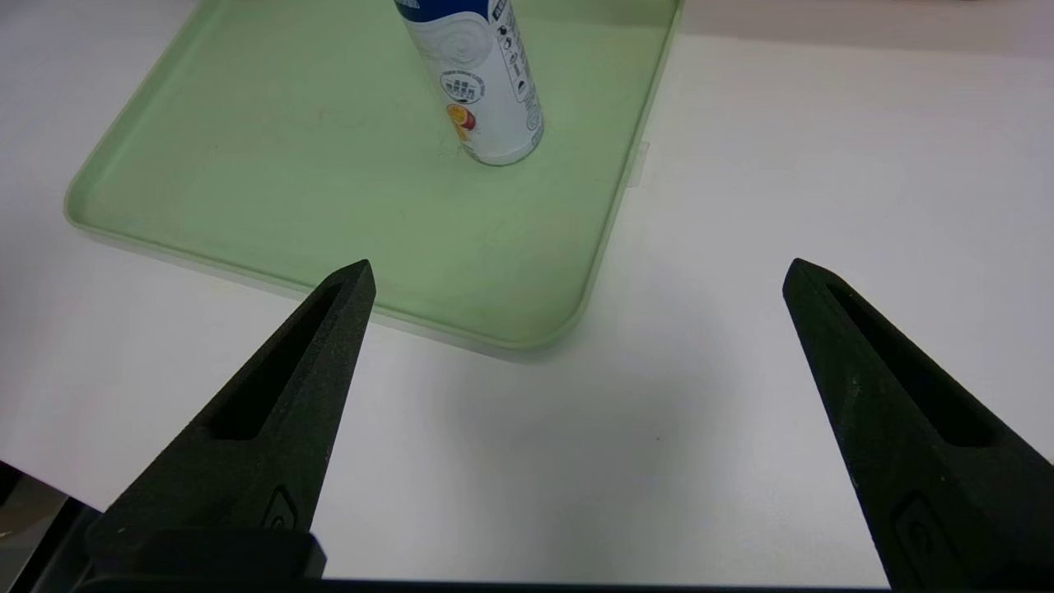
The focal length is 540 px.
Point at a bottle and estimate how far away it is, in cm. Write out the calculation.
Pixel: (482, 73)
Edges: (441, 88), (523, 49)
Apparent size = √((523 − 441)² + (88 − 49)²) = 91 px
Actual size ≈ 4.4 cm
Distance = focal length × actual size ÷ apparent size = 540 × 4.4 ÷ 91 = 26.1 cm
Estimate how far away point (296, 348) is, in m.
0.091
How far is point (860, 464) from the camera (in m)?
0.088
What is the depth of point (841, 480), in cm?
21.9
